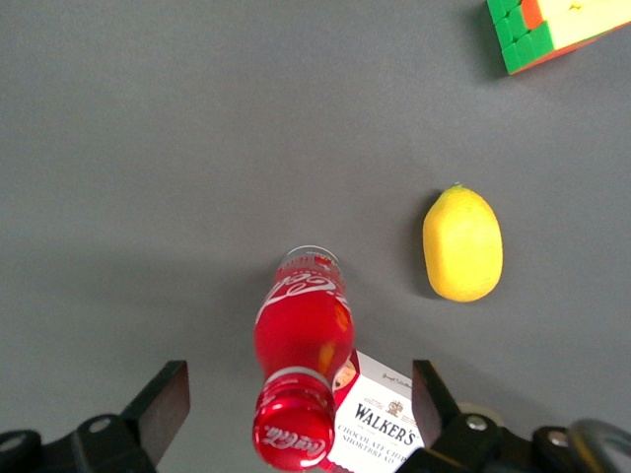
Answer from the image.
Give a pixel on the coke bottle, and its distance along the optical axis in cm.
Answer:
x=300, y=373, 13.8 cm
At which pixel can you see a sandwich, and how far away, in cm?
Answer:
I can't spot any sandwich.
Determine the distance from the point at x=558, y=432 to the point at x=366, y=162. (in cm)
Answer:
I get 22.5 cm.
